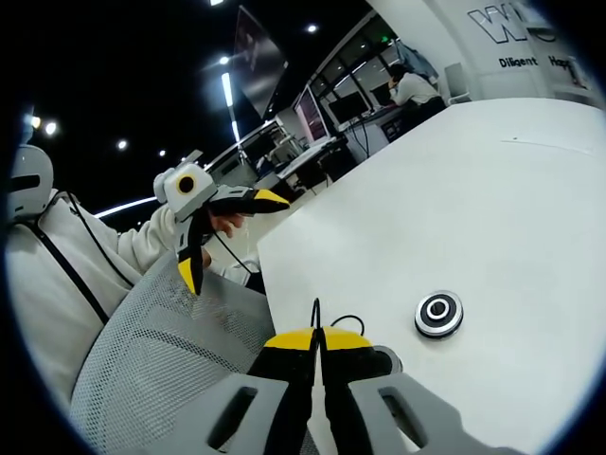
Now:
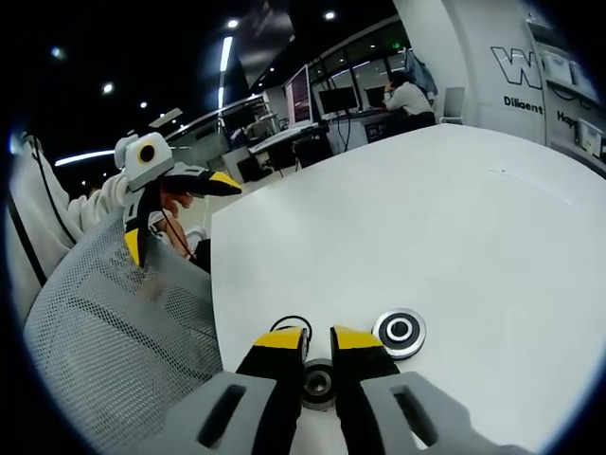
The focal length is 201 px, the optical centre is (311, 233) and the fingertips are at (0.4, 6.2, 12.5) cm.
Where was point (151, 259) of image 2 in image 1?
[208, 288]
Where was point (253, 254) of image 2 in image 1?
[303, 270]
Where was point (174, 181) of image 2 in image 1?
[220, 205]
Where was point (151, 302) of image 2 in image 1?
[218, 327]
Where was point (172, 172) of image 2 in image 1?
[217, 196]
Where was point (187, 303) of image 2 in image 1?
[251, 324]
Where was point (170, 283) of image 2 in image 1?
[232, 309]
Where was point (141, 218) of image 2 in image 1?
[193, 246]
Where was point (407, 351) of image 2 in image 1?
[447, 327]
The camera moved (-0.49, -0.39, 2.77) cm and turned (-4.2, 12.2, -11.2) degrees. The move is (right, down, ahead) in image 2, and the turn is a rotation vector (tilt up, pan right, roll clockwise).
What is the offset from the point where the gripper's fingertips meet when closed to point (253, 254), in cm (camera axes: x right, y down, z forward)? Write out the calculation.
Match in image 1: (303, 270)
Lens distortion: small
With the camera's turn undone = (303, 270) rotated by (4.2, -12.2, 11.2) degrees = (254, 249)
Parallax in y = 249 - 254 = -5 px, too small to triangulate
Depth: about 29.9 cm
Right of the camera: about -8.9 cm
Down from the camera: about 3.3 cm
From the fingertips = (right, down, depth) - fingertips = (-8.9, 3.3, 29.9) - (0.4, 6.2, 12.5) = (-9.3, -2.9, 17.4) cm
Would closing now pinch that exact spot? no
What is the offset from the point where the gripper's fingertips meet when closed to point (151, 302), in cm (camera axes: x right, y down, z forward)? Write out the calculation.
Match in image 1: (218, 327)
Lens distortion: too large to triangulate
Depth: about 16.5 cm
Right of the camera: about -18.2 cm
Down from the camera: about 8.0 cm
From the fingertips = (right, down, depth) - fingertips = (-18.2, 8.0, 16.5) - (0.4, 6.2, 12.5) = (-18.6, 1.8, 4.0) cm
Would closing now pinch that exact spot? no
